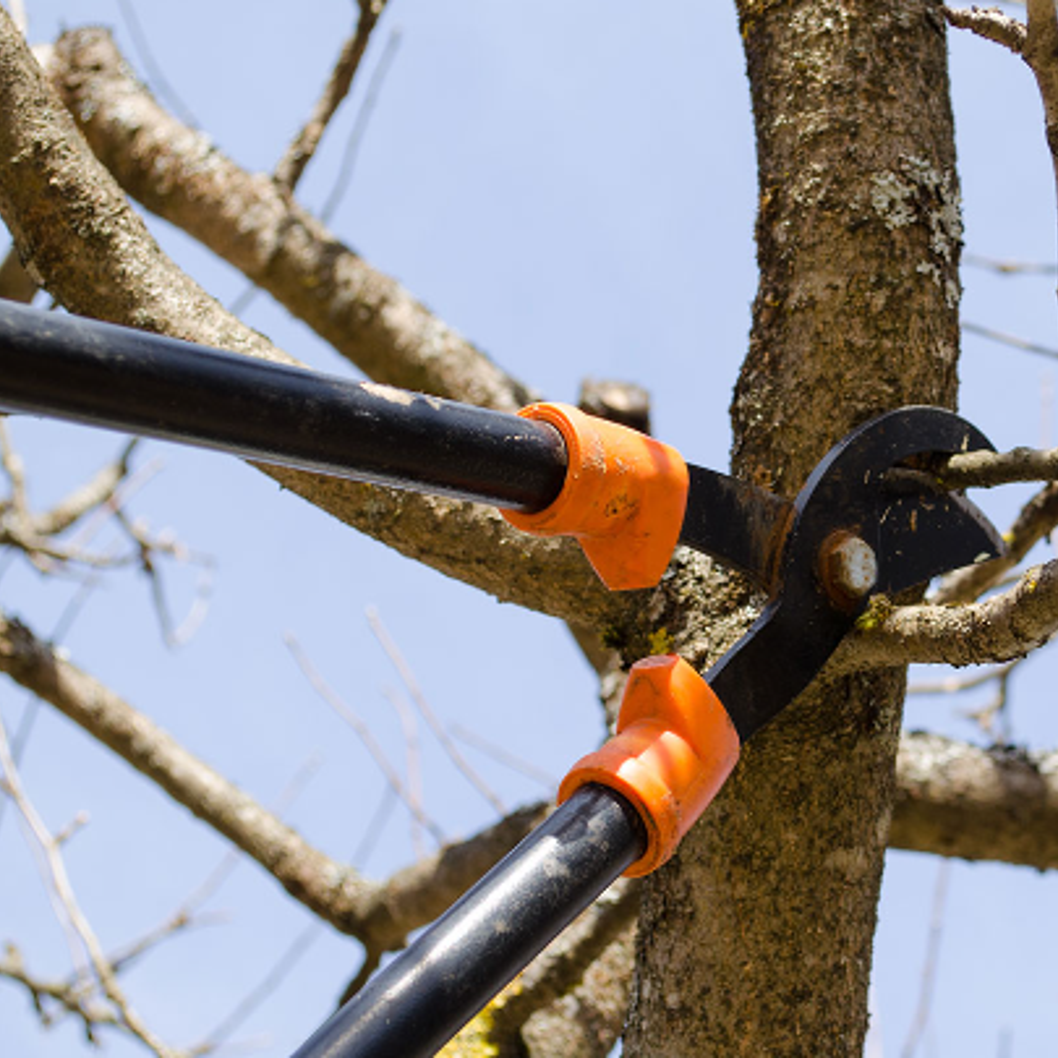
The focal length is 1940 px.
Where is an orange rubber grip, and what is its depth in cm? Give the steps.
Location: (662, 753)
Opposite edges: (638, 876), (680, 659)
Span in the image = √((680 - 638)² + (876 - 659)²) = 221 px
Real span ≈ 5.9 cm
Distance = focal length · real span / span in the image = 1940 · 5.9 / 221 = 51.8 cm
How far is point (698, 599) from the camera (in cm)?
61.7
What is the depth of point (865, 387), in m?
0.615
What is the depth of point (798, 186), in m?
0.648
